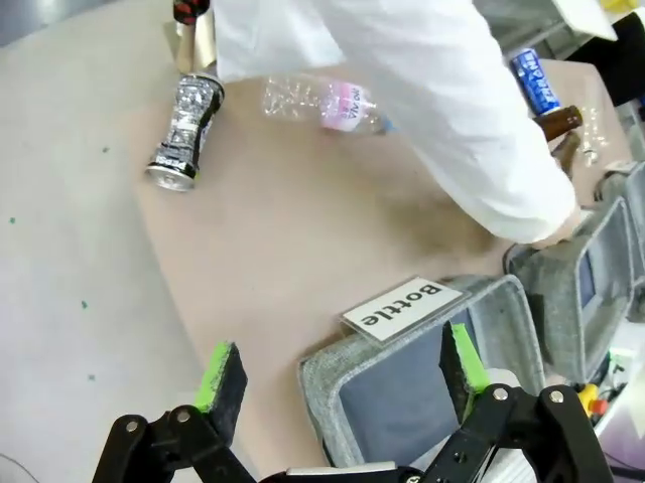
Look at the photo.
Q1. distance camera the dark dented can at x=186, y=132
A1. 31.4 cm

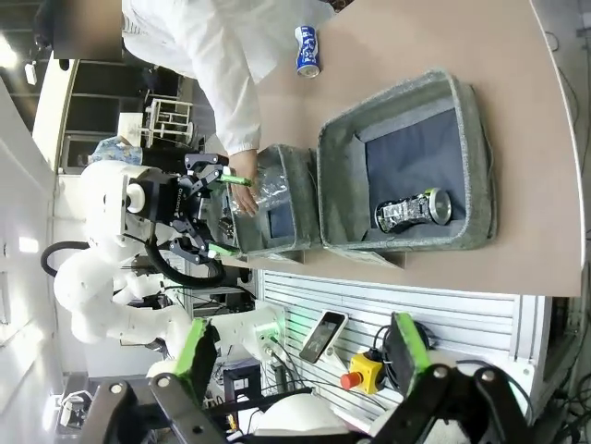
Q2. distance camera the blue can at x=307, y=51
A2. 69.9 cm

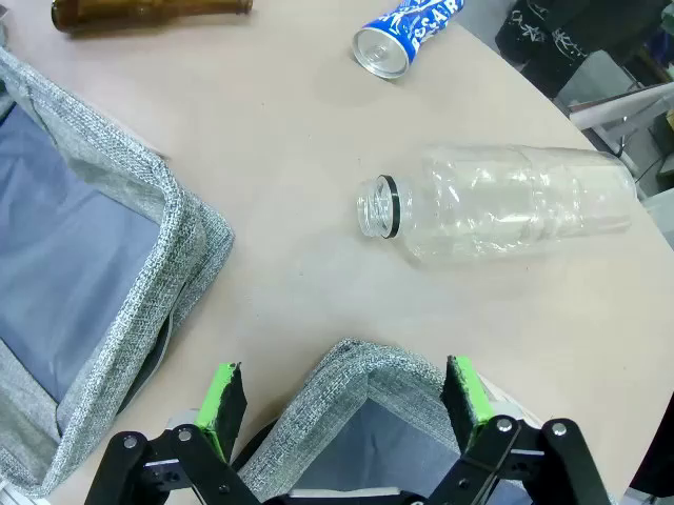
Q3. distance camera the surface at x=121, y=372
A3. 17.1 cm

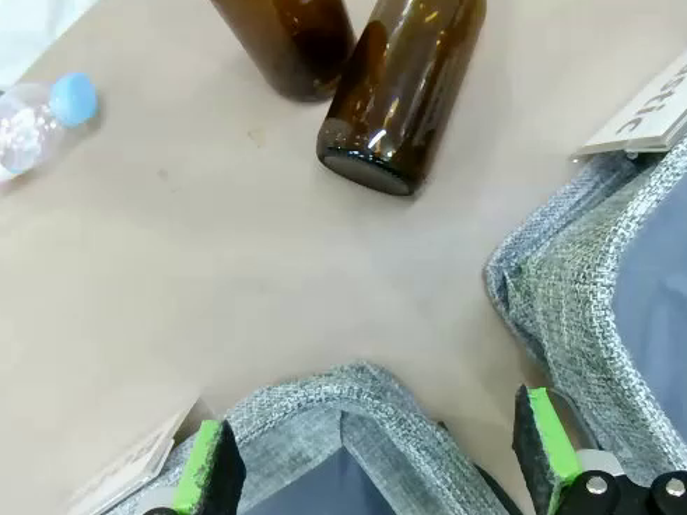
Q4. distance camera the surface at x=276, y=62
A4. 23.1 cm

